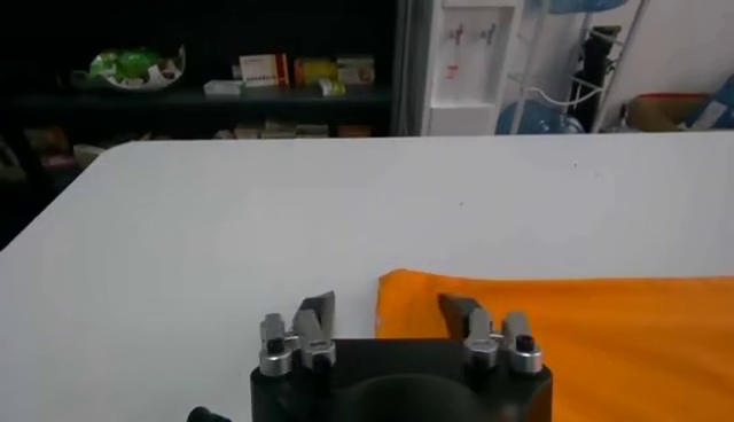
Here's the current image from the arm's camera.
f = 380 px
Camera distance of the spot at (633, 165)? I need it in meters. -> 0.364 m
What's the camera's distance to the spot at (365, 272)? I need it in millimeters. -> 251 mm
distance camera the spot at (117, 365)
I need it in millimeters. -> 196 mm
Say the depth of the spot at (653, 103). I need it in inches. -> 69.7 in
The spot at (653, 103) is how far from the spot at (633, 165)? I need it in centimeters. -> 183.8 cm
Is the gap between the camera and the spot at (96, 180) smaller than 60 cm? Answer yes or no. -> Yes
